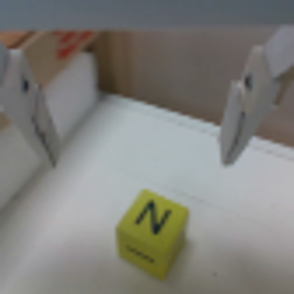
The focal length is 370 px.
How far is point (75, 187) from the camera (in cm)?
28.2
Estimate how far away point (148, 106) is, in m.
0.345
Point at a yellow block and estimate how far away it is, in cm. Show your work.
Location: (152, 232)
Edge pixels: (136, 261), (170, 200)
Size in pixels = sqrt((170 - 136)^2 + (261 - 200)^2) = 70 px
Actual size: about 4.2 cm
Distance from the camera = focal length * actual size / size in pixels = 370 * 4.2 / 70 = 22.2 cm
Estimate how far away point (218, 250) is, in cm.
24.8
